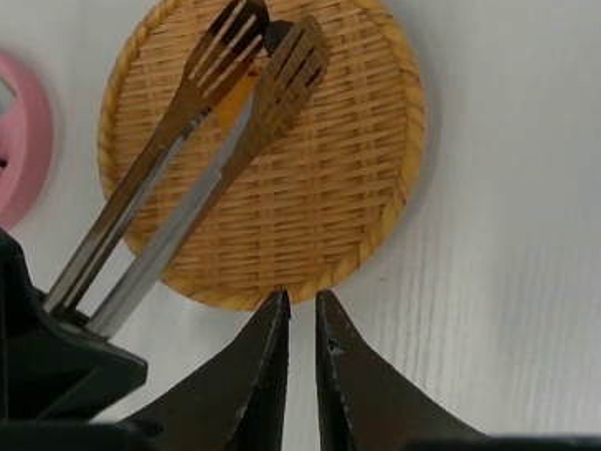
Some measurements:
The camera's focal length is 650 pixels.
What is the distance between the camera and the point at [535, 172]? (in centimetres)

29.2

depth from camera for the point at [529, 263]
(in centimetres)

29.1

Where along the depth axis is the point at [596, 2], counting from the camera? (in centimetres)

28.6

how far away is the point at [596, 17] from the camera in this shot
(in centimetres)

28.5

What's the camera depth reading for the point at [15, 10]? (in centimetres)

41.0

